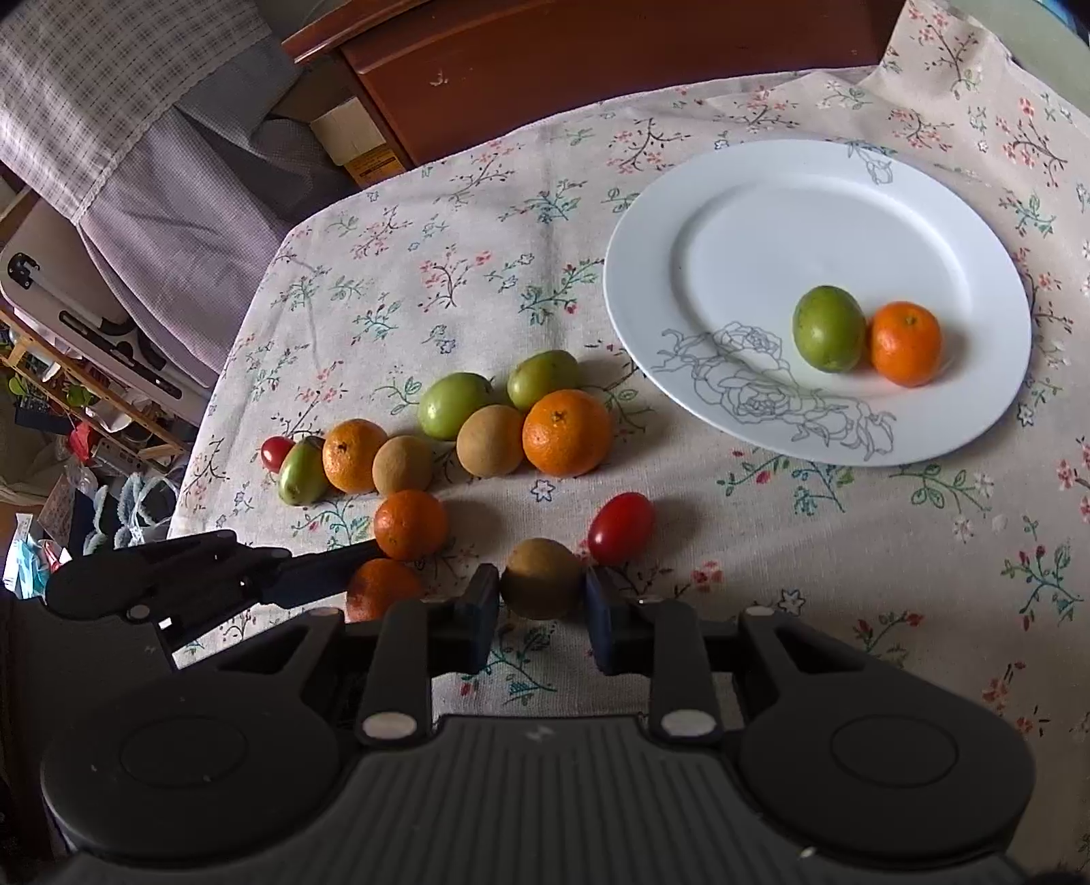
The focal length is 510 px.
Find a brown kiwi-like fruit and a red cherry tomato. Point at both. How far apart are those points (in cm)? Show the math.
Brown kiwi-like fruit: at (543, 578), depth ≈ 13.9 cm
Red cherry tomato: at (620, 527), depth ≈ 16.6 cm
Offset across the image ≈ 2.8 cm
Depth offset = 16.6 - 13.9 = 2.7 cm
Distance = √(offset across the image² + depth offset²) = √(2.8² + 2.7²) = 3.9 cm
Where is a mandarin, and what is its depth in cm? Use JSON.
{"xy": [906, 342], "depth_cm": 14.2}
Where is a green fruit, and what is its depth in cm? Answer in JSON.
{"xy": [828, 329], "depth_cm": 15.4}
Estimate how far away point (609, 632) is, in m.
0.100
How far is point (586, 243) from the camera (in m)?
0.258
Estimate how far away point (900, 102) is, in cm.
22.1
